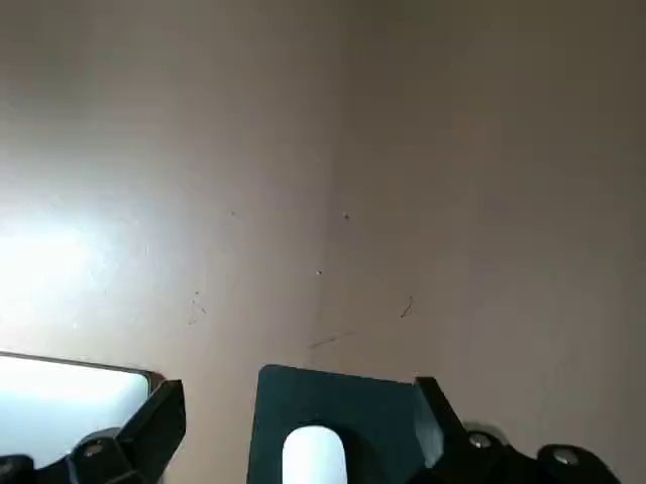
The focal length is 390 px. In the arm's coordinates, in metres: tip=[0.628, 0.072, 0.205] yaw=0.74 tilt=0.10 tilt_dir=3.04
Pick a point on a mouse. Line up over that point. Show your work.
Mouse: pixel (316, 448)
Spot straight below the gripper: (331, 295)
Gap right in the picture ≈ -0.012 m
Gap up in the picture ≈ -0.131 m
Picture right, in the arm's axes = (cos(yaw), sin(yaw)) = (cos(0.74), sin(0.74)) = (0.738, 0.674)
Picture up, in the arm's axes = (-sin(yaw), cos(yaw)) = (-0.674, 0.738)
Move = gap right × picture right + gap up × picture up = -0.012 × (0.738, 0.674) + (-0.131) × (-0.674, 0.738) = (0.079, -0.105) m
Target = tip + move = (0.628, 0.072) + (0.079, -0.105) = (0.707, -0.033) m
Distance to move = √(0.079² + (-0.105)²) = 0.131 m
Lined up to begin with (within 0.02 m)? 0.131 ≥ 0.02, so no
